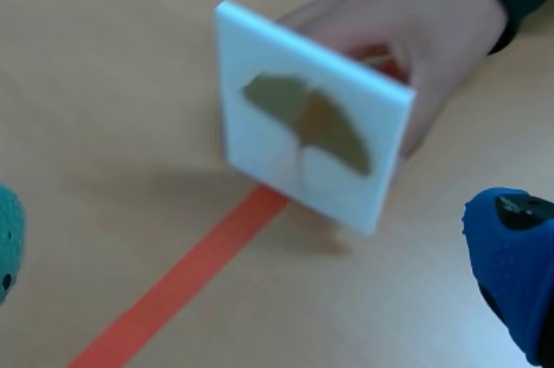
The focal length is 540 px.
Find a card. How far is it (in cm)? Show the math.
Pixel: (316, 121)
Edge pixels: (220, 81), (395, 164)
Span in the image = √((395 − 220)² + (164 − 81)²) = 194 px
Physical span ≈ 9.0 cm
Distance = focal length × physical span / span in the image = 540 × 9.0 / 194 = 25.1 cm
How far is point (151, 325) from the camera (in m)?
0.285
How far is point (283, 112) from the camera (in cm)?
24.7
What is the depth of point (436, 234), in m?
0.303
